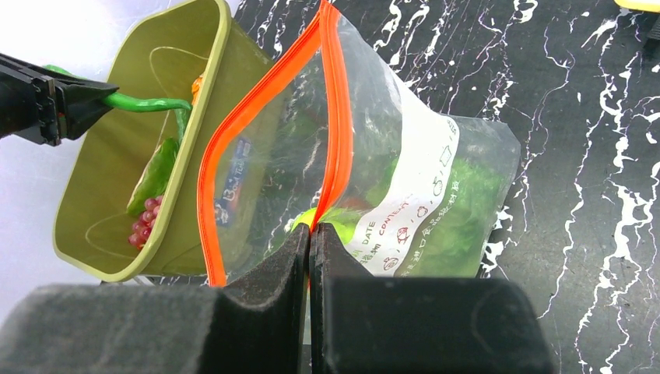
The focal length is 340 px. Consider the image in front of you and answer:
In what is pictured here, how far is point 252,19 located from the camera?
67.1 centimetres

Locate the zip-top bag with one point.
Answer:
[420, 171]

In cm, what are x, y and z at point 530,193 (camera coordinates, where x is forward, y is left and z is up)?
(32.8, -19.6, -0.3)

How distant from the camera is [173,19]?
50.3 cm

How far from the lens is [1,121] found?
0.320m

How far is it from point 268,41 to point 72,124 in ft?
1.189

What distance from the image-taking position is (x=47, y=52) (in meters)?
0.522

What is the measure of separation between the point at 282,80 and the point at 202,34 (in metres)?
0.433

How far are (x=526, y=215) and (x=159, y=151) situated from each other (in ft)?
1.752

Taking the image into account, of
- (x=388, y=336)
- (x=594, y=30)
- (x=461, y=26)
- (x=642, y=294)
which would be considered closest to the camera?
(x=388, y=336)

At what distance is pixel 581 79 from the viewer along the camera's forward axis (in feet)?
1.092

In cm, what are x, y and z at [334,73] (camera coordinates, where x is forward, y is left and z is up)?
(13.9, -0.2, 4.8)

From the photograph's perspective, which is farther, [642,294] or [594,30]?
[594,30]

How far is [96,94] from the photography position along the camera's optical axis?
0.391m

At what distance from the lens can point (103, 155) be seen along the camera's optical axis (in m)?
0.538

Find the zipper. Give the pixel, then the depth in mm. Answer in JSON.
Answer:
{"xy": [336, 117], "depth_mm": 129}

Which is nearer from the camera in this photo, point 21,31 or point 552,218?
point 552,218

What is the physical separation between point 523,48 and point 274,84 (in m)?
0.326

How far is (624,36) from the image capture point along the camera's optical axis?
32.4 centimetres
